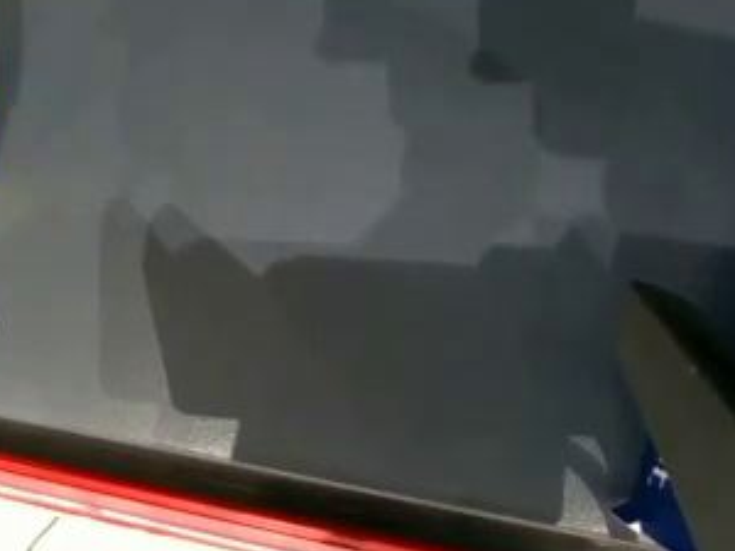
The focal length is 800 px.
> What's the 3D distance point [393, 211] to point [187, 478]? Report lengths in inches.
2.9 inches
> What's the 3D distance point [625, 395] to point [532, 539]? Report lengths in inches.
1.4 inches
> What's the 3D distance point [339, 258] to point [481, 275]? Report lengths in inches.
1.1 inches
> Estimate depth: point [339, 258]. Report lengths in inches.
6.8 inches
